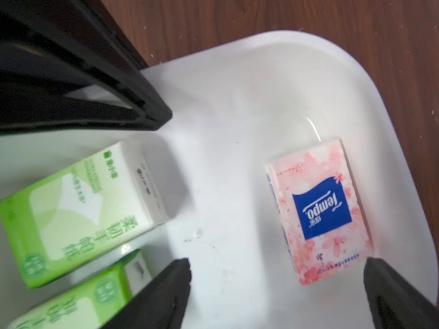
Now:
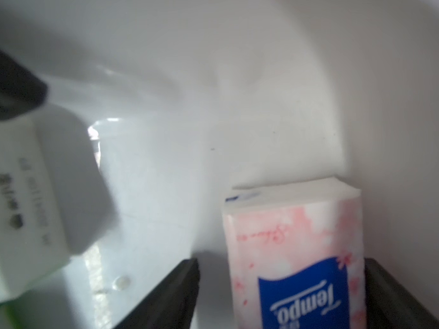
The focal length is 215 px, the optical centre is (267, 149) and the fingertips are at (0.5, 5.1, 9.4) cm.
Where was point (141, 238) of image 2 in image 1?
[208, 204]
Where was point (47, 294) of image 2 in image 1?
[157, 245]
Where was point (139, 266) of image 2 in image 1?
[207, 221]
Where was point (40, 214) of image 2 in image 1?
[154, 191]
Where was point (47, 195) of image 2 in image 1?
[154, 183]
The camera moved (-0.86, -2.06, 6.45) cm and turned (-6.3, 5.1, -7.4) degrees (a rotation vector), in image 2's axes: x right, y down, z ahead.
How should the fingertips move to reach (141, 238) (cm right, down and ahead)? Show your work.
Same point in image 1: (208, 204)
Lens distortion: small
Without the rotation = (208, 204) rotated by (6.3, -5.1, 7.4) degrees = (183, 171)
Shift in y = 171 − 238 = -67 px
Pixels from centre = 171 − 149 = 22 px
Depth = (focal length × move down − pixels from centre × move ahead) / shift = (215 × (-2.06) − 22 × 6.45) / (-67) = (-442.9 − 141.9) / (-67) = -584.8 / (-67) = 8.7 cm
Right of the camera ≈ -5.1 cm
Down from the camera ≈ 3.4 cm
Offset = (right, down, depth) − fingertips = (-5.1, 3.4, 8.7) − (0.5, 5.1, 9.4) = (-5.6, -1.7, -0.7) cm
Would closing now pinch that exact spot? no
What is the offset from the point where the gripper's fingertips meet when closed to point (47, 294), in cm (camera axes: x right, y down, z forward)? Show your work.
Same point in image 1: (157, 245)
Lens distortion: small
Without the rotation = (157, 245) rotated by (6.3, -5.1, 7.4) degrees = (126, 206)
Shift in y = 206 − 294 = -88 px
Pixels from centre = 206 − 149 = 57 px
Depth = (focal length × move down − pixels from centre × move ahead) / shift = (215 × (-2.06) − 57 × 6.45) / (-88) = (-442.9 − 367.65) / (-88) = -810.55 / (-88) = 9.2 cm
Right of the camera ≈ -9.5 cm
Down from the camera ≈ 5.8 cm
Offset = (right, down, depth) − fingertips = (-9.5, 5.8, 9.2) − (0.5, 5.1, 9.4) = (-10.0, 0.7, -0.2) cm
Would closing now pinch that exact spot? no
